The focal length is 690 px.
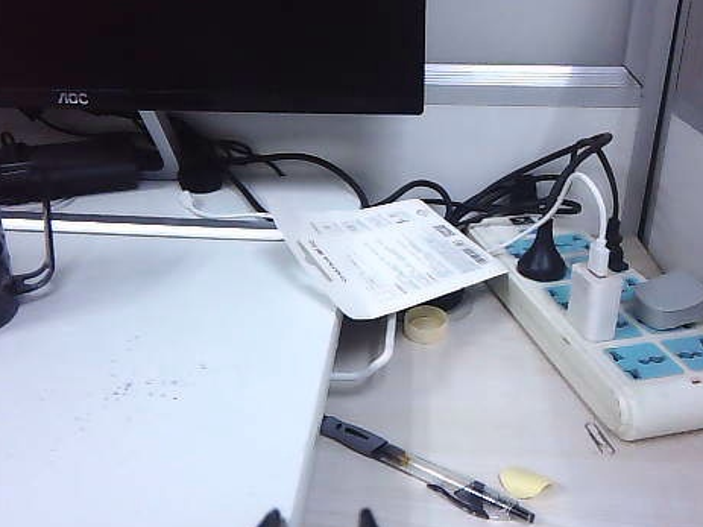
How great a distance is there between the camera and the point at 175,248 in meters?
0.51

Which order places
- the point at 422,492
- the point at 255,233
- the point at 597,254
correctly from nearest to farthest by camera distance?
the point at 422,492 → the point at 597,254 → the point at 255,233

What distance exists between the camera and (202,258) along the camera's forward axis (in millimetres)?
489

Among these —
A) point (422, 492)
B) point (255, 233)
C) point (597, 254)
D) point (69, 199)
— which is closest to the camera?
point (422, 492)

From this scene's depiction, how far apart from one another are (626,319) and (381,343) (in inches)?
6.25

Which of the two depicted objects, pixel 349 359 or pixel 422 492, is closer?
pixel 422 492

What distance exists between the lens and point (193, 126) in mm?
639

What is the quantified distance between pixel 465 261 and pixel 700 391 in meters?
0.18

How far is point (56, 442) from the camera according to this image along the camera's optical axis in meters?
0.32

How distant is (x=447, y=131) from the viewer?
0.62 m

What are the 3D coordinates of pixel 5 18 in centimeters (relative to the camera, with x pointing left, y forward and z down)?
(25.5, 52.4, -18.1)

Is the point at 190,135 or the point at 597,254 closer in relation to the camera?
the point at 597,254

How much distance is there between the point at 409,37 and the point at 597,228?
23.0cm

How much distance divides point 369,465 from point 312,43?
299mm

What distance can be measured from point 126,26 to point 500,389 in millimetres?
370

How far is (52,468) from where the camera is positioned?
300 mm

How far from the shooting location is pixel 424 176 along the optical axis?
0.64 metres

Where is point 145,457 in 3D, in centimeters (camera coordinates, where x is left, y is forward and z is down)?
(8.8, 30.3, 8.3)

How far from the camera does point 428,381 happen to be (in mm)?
438

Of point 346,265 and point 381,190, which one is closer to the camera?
point 346,265

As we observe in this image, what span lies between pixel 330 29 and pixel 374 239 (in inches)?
6.04

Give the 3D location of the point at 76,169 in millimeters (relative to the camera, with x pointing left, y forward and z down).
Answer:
(232, 599, -80)

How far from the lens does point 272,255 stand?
1.605 feet
